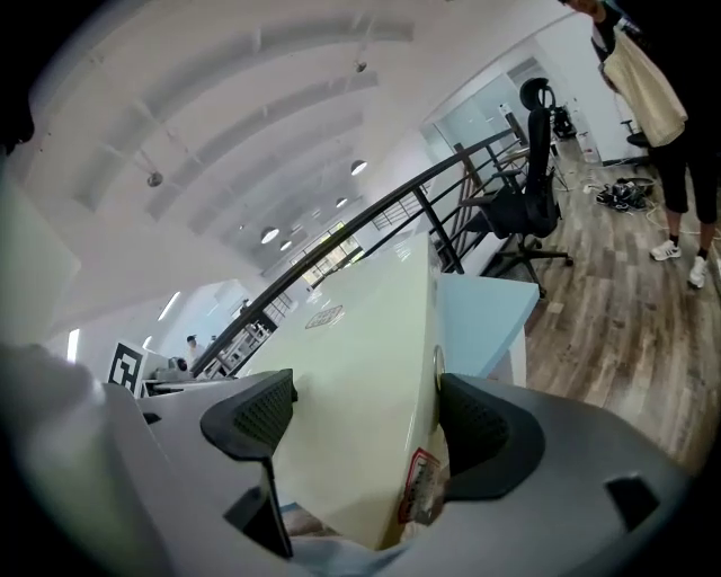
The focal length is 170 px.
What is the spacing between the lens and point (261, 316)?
961mm

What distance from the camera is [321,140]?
3.382 m

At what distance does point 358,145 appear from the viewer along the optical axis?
427.7 centimetres

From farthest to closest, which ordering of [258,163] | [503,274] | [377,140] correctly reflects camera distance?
[377,140]
[258,163]
[503,274]

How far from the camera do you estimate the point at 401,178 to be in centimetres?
470.8

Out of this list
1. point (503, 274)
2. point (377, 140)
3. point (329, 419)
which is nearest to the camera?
point (329, 419)

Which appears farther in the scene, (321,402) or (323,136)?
(323,136)

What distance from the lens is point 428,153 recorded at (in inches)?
143.23

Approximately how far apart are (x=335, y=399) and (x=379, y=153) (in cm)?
647.8

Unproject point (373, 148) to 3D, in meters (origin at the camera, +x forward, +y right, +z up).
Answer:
(4.525, 0.363, 4.521)

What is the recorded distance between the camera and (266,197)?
3838 millimetres

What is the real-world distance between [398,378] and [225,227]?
5211mm

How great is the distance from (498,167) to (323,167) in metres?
4.542

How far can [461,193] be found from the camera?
294.0 cm

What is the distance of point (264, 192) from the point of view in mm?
3622

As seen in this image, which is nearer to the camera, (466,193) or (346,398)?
(346,398)

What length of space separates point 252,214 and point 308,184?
6.025 feet

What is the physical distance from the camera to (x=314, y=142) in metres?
3.322

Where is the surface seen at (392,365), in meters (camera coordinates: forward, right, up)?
(0.086, 0.016, -0.040)

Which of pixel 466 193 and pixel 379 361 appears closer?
pixel 379 361

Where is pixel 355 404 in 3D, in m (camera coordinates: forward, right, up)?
(0.078, -0.003, -0.058)

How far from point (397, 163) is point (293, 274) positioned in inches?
211.55
